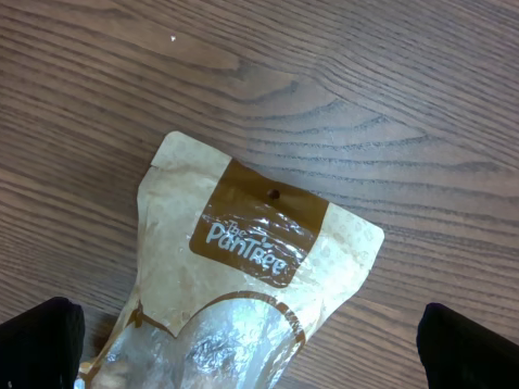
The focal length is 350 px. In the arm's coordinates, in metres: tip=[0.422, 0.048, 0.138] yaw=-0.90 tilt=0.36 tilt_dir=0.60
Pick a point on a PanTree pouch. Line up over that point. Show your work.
PanTree pouch: pixel (257, 254)
Spot straight below the gripper: (241, 230)
Gap right in the picture ≈ 0.010 m
Gap up in the picture ≈ -0.016 m
Picture right, in the arm's axes = (cos(yaw), sin(yaw)) = (cos(-0.90), sin(-0.90)) = (0.622, -0.783)
Picture up, in the arm's axes = (-sin(yaw), cos(yaw)) = (0.783, 0.622)
Move = gap right * picture right + gap up * picture up = 0.010 * (0.622, -0.783) + (-0.016) * (0.783, 0.622) = (-0.006, -0.018) m
Target = tip + move = (0.422, 0.048) + (-0.006, -0.018) = (0.416, 0.030) m
Distance to move = sqrt((-0.006)^2 + (-0.018)^2) = 0.019 m
Lined up already (within 0.02 m)? 0.019 < 0.02, so yes
